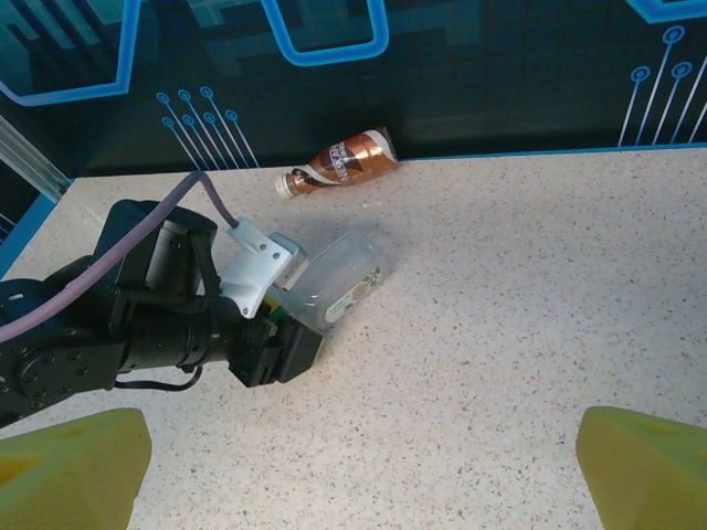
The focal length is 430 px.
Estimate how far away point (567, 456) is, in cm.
34.9
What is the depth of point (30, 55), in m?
0.590
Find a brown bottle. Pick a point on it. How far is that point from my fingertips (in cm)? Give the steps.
Where the fingertips would meet: at (361, 430), depth ≈ 9.3 cm
Brown bottle: at (351, 158), depth ≈ 54.0 cm
Forward = object depth − fingertip depth = 54.0 − 9.3 = 44.7 cm
Right of the fingertips ≈ -0.5 cm
Down from the fingertips ≈ -17.3 cm
Distance = √(forward² + right² + down²) = √(44.7² + (-0.5)² + (-17.3)²) = 47.9 cm
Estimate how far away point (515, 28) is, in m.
0.440
